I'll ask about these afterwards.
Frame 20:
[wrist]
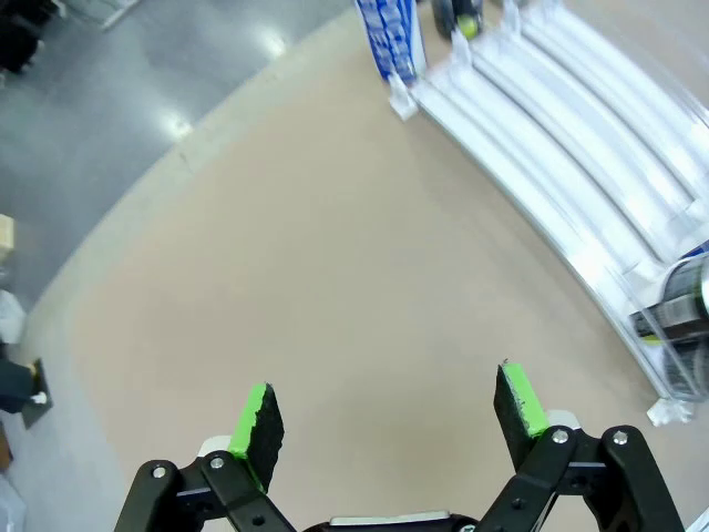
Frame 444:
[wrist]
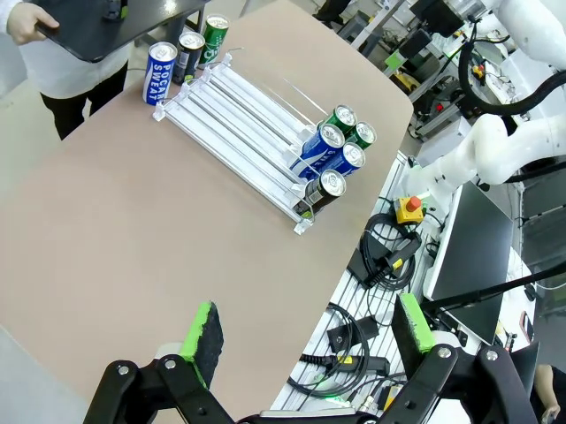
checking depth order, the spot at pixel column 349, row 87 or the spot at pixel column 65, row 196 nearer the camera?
Comparing the spot at pixel column 349, row 87 and the spot at pixel column 65, row 196, the smaller distance from the camera belongs to the spot at pixel column 65, row 196.

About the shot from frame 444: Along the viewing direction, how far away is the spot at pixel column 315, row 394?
In camera coordinates, the spot at pixel column 315, row 394 has a depth of 25.6 in.

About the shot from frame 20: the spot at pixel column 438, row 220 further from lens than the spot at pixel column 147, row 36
no

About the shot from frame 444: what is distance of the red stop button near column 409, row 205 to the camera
Seen from the camera, the red stop button near column 409, row 205 lies at a depth of 35.8 in.

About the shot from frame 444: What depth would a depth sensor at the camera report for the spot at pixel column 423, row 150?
The picture puts the spot at pixel column 423, row 150 at a depth of 94.7 in.

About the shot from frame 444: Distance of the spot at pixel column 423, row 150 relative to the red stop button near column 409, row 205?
In the real scene, the red stop button near column 409, row 205 and the spot at pixel column 423, row 150 are separated by 69.1 in, point to point.

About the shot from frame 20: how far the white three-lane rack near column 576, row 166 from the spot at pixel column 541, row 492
Between the white three-lane rack near column 576, row 166 and the spot at pixel column 541, row 492, the distance is 12.2 in.

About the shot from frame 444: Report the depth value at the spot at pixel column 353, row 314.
The depth of the spot at pixel column 353, row 314 is 31.4 in.

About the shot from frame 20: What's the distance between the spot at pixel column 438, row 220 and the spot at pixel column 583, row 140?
The spot at pixel column 583, row 140 lies at a distance from the spot at pixel column 438, row 220 of about 6.2 in.

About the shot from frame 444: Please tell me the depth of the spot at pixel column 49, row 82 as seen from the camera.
Relative to the camera, the spot at pixel column 49, row 82 sits at a depth of 25.3 in.

